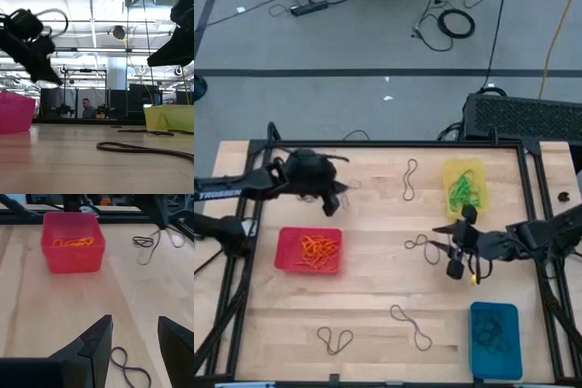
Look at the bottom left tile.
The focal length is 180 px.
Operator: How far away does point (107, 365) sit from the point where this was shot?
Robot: 3.6 inches
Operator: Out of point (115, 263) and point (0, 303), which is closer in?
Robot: point (0, 303)
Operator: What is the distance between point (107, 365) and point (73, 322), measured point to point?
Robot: 8.1 inches
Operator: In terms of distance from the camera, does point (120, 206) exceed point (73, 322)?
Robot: yes
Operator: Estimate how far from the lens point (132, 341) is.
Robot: 10.4 inches
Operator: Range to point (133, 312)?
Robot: 12.2 inches
